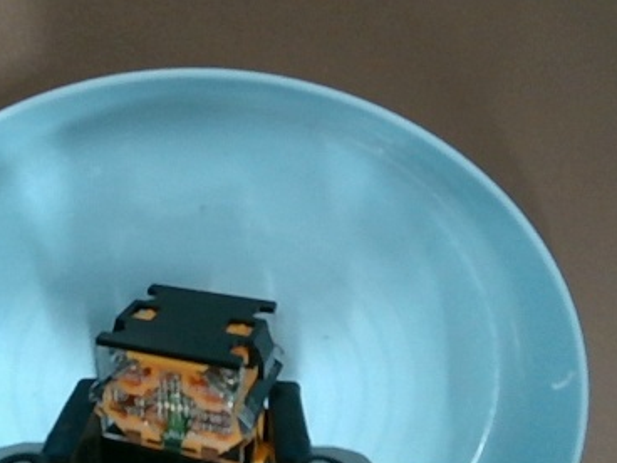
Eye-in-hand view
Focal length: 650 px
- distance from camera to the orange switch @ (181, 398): 13.1 centimeters
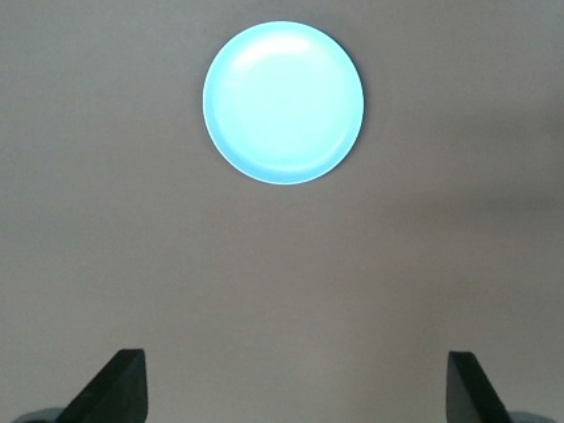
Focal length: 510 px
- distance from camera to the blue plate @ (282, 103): 59.1 centimeters
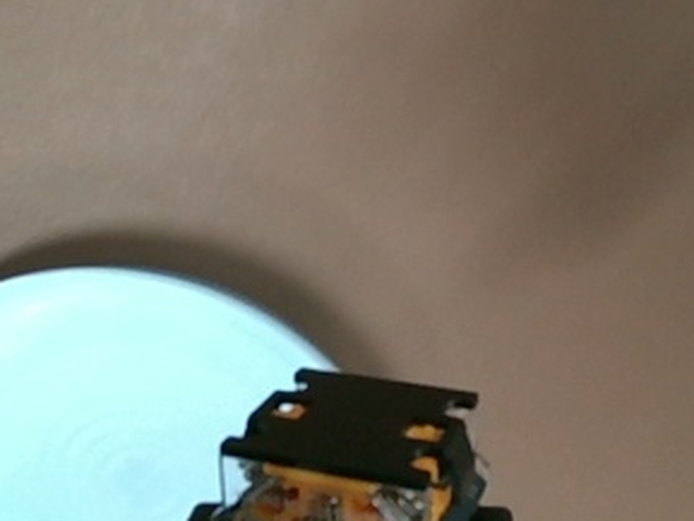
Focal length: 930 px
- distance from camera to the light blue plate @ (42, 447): 32.4 centimeters
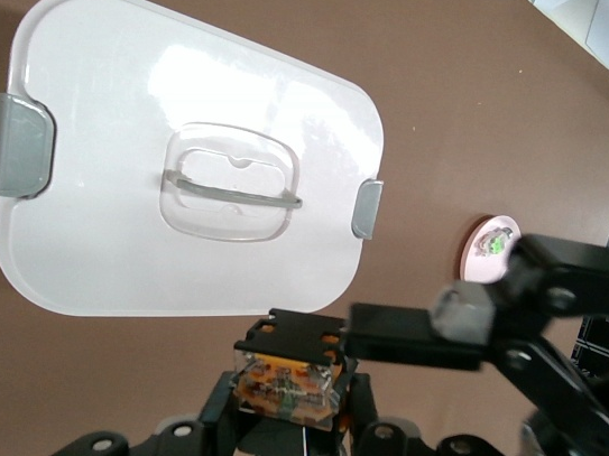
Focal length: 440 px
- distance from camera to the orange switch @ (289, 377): 12.2 centimeters
